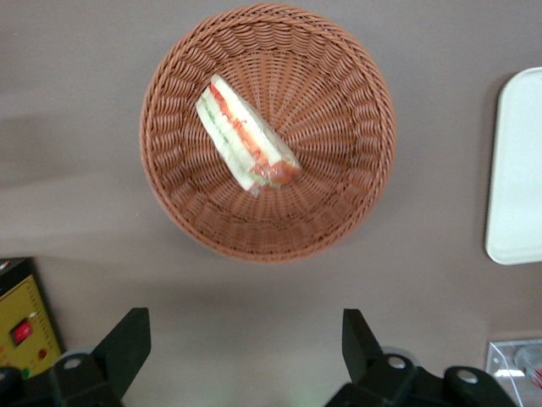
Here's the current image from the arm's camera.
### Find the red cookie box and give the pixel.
I don't see any red cookie box in this image.

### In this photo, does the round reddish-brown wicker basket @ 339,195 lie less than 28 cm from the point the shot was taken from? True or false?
false

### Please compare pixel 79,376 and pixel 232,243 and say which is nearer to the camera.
pixel 79,376

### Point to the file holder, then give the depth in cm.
This photo doesn't show any file holder.

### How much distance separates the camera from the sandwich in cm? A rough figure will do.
around 32 cm

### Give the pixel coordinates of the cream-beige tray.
516,170

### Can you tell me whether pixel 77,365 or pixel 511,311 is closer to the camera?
pixel 77,365

